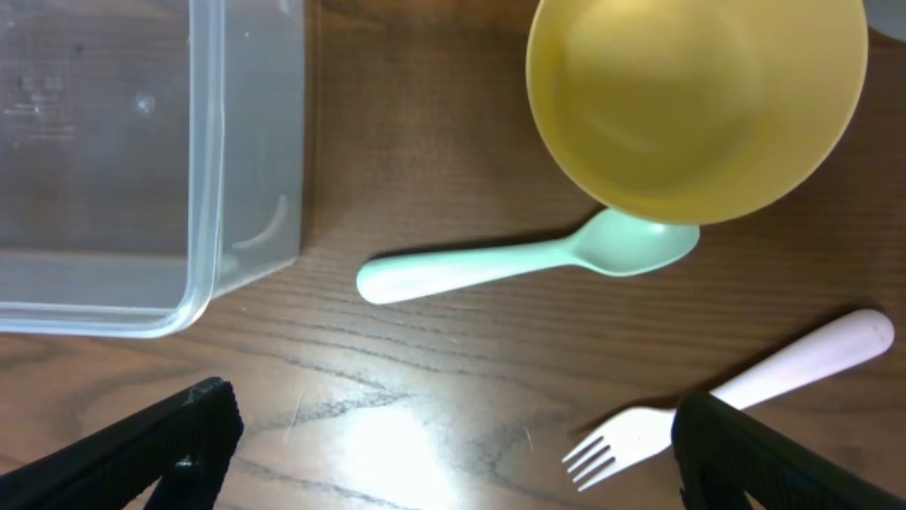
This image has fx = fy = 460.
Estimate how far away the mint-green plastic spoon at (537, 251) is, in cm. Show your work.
True size ≈ 15.9 cm
Endpoints: (360, 272), (697, 233)
Size in pixels = √((697 - 360)² + (272 - 233)²) = 339 px
Distance from the camera = focal length · true size / size in pixels = 460 · 15.9 / 339 = 21.6 cm
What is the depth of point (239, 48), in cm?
22.9
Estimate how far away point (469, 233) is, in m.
0.226
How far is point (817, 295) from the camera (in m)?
0.212
